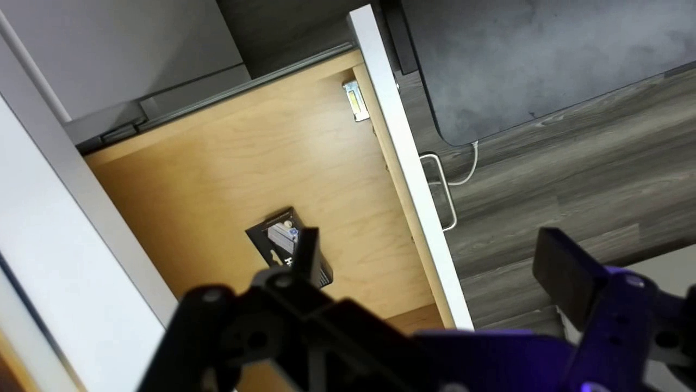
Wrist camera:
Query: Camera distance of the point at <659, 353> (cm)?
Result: The camera is separated from the point at <659, 353> by 11.5 centimeters.
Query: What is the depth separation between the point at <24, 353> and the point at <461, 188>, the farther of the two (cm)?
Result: The distance from the camera to the point at <461, 188> exceeds that to the point at <24, 353> by 88.5 centimeters.
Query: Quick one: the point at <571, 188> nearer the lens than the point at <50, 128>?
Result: nope
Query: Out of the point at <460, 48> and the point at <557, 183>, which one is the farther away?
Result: Of the point at <460, 48> and the point at <557, 183>, the camera is farther from the point at <557, 183>.
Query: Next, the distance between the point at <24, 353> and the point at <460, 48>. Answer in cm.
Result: The Euclidean distance from the point at <24, 353> to the point at <460, 48> measures 50.0 centimeters.
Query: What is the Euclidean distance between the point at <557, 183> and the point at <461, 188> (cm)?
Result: The vector from the point at <557, 183> to the point at <461, 188> has a length of 30.3 centimeters.
